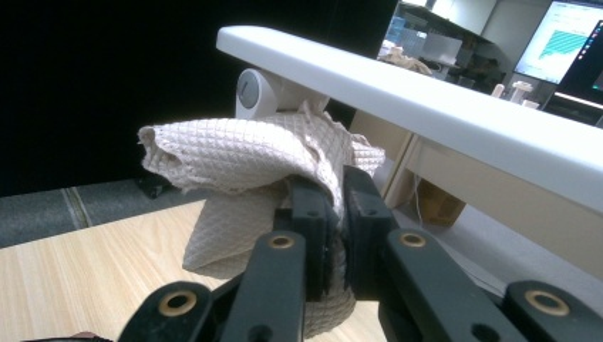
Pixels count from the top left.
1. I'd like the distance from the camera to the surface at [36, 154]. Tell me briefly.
The surface at [36, 154] appears at a camera distance of 974 mm.
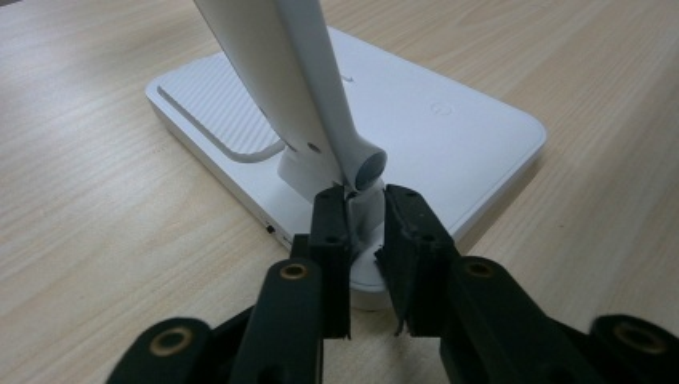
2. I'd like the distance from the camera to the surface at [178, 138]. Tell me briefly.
The surface at [178, 138] appears at a camera distance of 181 mm.
